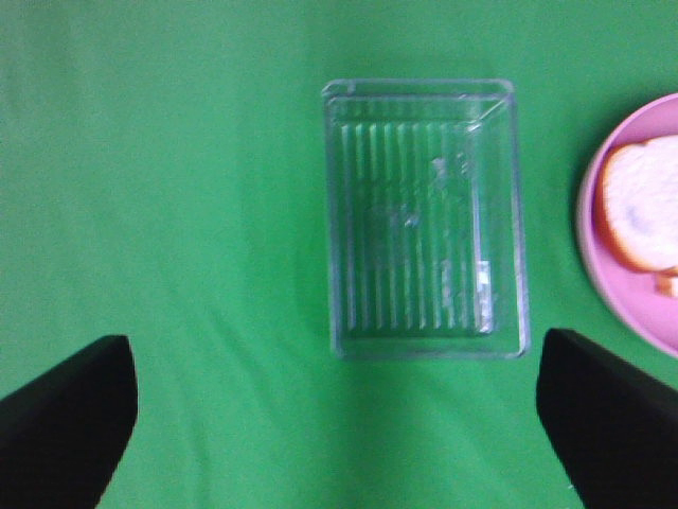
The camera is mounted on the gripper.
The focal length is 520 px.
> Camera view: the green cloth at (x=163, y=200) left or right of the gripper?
Left.
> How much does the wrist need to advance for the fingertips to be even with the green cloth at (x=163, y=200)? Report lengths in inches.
10.9 inches in the pointing direction.
